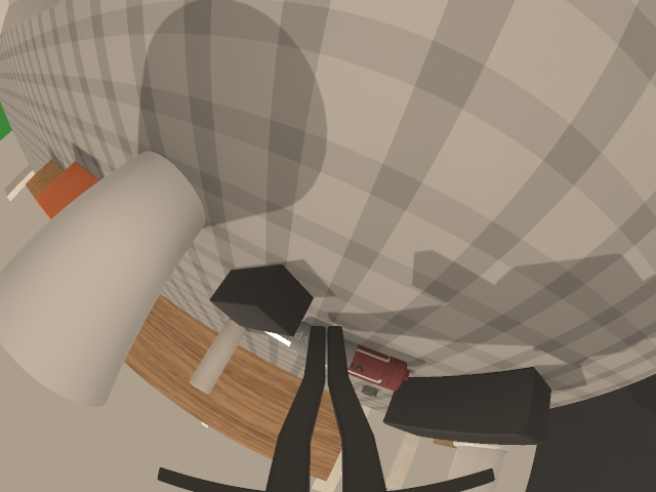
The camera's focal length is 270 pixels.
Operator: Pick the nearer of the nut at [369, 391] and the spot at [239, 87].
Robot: the spot at [239, 87]
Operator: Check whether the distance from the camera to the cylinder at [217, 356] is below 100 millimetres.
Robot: no
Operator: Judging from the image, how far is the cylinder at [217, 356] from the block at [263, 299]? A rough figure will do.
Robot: 148 millimetres
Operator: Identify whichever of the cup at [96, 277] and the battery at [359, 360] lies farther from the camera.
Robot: the battery
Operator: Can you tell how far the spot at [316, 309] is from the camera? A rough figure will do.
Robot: 133 millimetres
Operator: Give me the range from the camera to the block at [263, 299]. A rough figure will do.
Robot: 102 millimetres
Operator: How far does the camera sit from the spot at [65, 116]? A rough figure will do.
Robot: 104 millimetres
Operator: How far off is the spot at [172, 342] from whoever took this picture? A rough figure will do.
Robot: 608 millimetres
